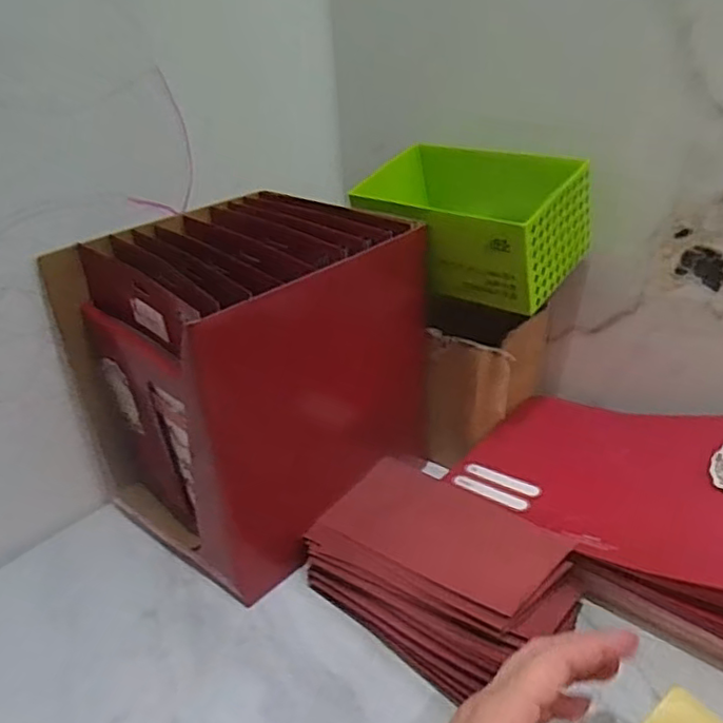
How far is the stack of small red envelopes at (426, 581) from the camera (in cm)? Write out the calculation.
Edges: (368, 471), (564, 630)
Real size ≈ 18.6 cm
Size in the image = √((564 - 368)² + (630 - 471)²) = 252 px
Focal length ≈ 670 px
Distance from the camera = focal length · real size / size in the image = 670 · 18.6 / 252 = 49.5 cm
